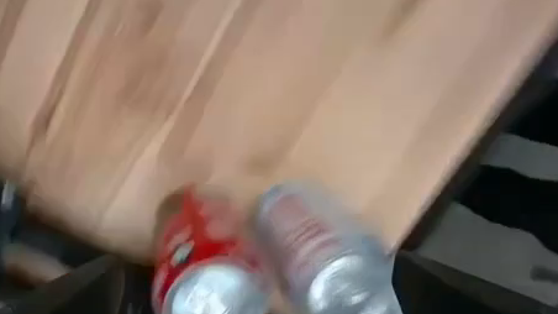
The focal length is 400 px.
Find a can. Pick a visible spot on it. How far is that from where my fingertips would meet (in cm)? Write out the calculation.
Where the fingertips would meet: pixel (263, 272), depth ≈ 11.0 cm
Can: pixel (211, 283), depth ≈ 20.6 cm
Forward = object depth − fingertip depth = 20.6 − 11.0 = 9.6 cm
Right of the fingertips ≈ -1.7 cm
Down from the fingertips ≈ 2.3 cm
Total distance = √(forward² + right² + down²) = √(9.6² + (-1.7)² + 2.3²) = 10.0 cm
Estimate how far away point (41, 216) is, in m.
0.301
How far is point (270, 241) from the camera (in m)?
0.268
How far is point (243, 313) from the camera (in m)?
0.214
